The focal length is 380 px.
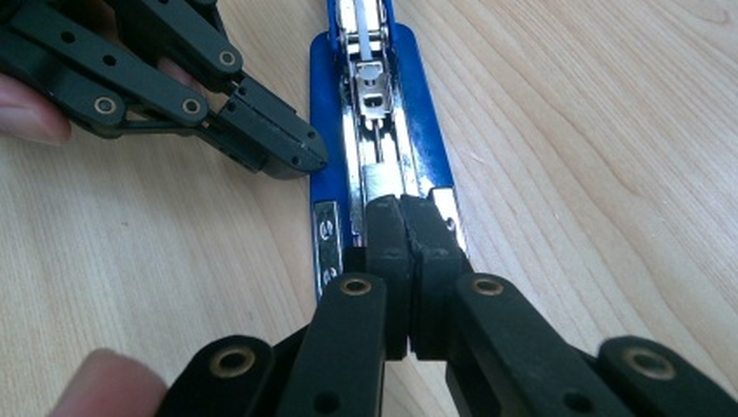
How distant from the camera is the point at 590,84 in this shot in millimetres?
171

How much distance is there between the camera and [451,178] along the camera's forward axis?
5.90 inches

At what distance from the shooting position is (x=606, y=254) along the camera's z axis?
147mm

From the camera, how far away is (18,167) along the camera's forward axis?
6.86 inches

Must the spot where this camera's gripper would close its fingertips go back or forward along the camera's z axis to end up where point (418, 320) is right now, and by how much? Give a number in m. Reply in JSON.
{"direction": "back", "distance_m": 0.031}

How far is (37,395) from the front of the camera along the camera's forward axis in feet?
0.467

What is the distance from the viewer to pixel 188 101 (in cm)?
11.6

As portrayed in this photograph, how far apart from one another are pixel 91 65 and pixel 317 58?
0.305 ft

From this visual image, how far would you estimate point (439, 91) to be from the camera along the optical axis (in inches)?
6.88

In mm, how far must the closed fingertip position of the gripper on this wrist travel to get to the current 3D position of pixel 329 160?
54

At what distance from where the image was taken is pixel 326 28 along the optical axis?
0.189 m

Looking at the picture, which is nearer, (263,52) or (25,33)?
(25,33)

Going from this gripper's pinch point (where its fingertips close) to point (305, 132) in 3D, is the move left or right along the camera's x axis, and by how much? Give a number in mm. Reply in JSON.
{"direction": "left", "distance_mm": 31}

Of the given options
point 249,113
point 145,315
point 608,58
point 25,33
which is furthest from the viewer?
point 608,58

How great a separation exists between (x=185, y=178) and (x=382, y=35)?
10.4cm

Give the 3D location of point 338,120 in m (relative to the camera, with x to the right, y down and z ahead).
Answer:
(-0.012, -0.037, 0.159)

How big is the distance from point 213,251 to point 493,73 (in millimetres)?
148

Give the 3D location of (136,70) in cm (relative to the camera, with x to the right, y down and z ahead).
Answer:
(-6.6, -4.0, 10.7)

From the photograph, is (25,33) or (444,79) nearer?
(25,33)

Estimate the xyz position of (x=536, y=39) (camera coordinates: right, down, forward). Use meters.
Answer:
(0.082, -0.082, 0.180)

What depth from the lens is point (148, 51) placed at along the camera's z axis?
13.3 cm

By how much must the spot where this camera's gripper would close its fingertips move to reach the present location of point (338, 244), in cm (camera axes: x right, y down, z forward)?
(-1.9, 0.4, 2.1)

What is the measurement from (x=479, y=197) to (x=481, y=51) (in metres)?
0.075

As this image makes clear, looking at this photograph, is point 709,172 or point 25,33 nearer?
point 25,33

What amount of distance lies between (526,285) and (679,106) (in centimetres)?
10.8

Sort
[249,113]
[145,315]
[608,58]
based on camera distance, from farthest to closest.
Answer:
[608,58]
[145,315]
[249,113]

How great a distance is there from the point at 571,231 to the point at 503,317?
0.340 ft
